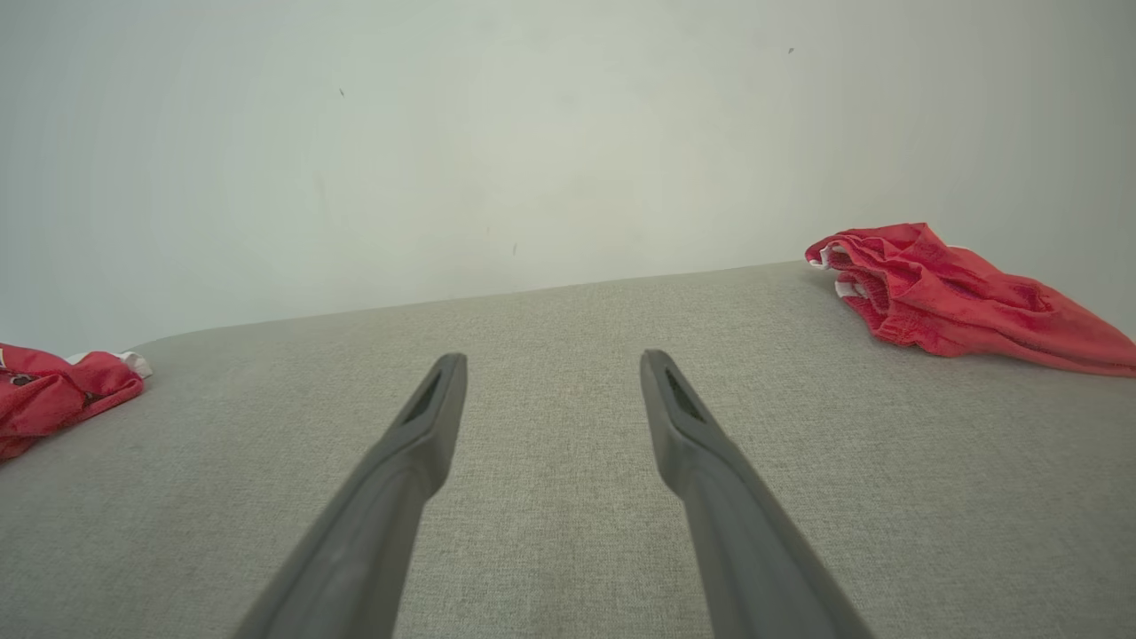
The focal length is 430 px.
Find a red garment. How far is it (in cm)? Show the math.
Pixel: (941, 297)
Edge pixels: (949, 356), (994, 267)
Size in the image = √((994 - 949)² + (356 - 267)²) = 100 px
Physical size ≈ 6.4 cm
Distance = focal length · physical size / size in the image = 430 · 6.4 / 100 = 27.5 cm
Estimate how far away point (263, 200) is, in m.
0.646
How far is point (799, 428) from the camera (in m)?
0.241
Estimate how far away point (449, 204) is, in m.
0.624
